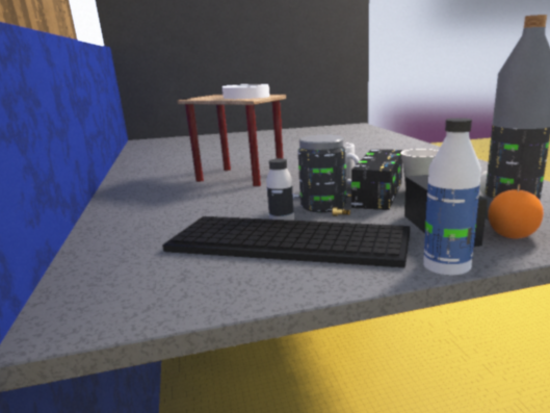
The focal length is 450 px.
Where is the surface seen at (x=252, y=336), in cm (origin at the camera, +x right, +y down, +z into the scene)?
(-2.5, 14.4, 49.4)

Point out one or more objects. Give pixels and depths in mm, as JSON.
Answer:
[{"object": "bottle", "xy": [452, 202], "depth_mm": 522}, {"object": "keyboard", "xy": [294, 240], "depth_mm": 655}, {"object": "box", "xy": [376, 179], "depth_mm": 800}, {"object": "jar", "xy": [322, 173], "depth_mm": 793}]

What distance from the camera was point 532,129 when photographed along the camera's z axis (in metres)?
0.646

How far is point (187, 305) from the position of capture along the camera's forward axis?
0.532 m

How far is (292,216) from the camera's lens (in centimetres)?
78.3

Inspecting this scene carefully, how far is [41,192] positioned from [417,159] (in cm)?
63.6

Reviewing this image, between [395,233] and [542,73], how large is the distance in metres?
0.310

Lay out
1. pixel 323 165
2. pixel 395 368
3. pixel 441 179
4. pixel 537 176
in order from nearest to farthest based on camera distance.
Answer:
pixel 441 179 → pixel 537 176 → pixel 323 165 → pixel 395 368

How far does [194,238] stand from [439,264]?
1.175 feet

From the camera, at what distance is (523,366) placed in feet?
4.915

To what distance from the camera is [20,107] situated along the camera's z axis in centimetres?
67.0

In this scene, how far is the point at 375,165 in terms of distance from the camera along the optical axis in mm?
827

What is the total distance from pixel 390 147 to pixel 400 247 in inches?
32.71

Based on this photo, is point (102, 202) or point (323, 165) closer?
point (323, 165)

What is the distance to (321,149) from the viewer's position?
78.4 cm

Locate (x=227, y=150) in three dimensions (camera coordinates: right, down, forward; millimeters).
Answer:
(-119, -142, 1180)

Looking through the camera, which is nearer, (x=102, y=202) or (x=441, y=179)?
(x=441, y=179)

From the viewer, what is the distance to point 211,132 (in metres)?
1.819
